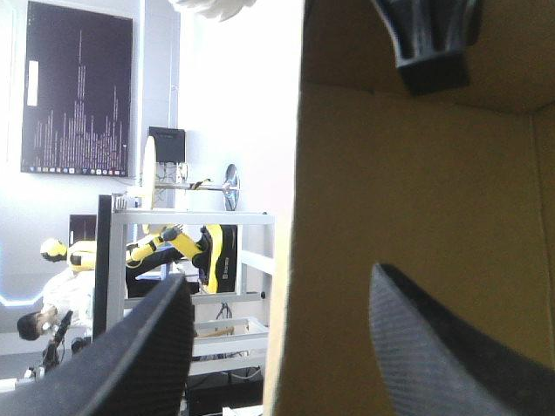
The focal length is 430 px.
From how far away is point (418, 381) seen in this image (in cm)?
8.7

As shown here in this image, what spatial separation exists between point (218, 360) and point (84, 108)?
4.03 metres

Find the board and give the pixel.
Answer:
(417,200)

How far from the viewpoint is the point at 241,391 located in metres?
2.21

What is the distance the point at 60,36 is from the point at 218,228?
324.7 cm

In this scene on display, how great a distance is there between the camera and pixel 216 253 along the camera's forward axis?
3.31 m

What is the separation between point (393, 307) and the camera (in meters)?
0.10

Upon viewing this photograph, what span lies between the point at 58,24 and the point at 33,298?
3111mm

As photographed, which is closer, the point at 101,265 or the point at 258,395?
the point at 101,265

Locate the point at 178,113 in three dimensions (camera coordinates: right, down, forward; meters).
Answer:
(-1.227, -1.171, 5.297)

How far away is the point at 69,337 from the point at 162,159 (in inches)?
118.97

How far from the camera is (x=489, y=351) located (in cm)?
7.7

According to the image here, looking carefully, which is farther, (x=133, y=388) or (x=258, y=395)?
(x=258, y=395)

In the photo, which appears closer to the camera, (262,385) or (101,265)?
(101,265)

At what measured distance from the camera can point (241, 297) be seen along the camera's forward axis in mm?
2908

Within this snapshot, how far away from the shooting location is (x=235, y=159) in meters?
3.44

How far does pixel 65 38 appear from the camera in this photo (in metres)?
4.84

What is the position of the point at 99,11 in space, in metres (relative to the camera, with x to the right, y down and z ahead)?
(-2.051, -2.274, 4.915)
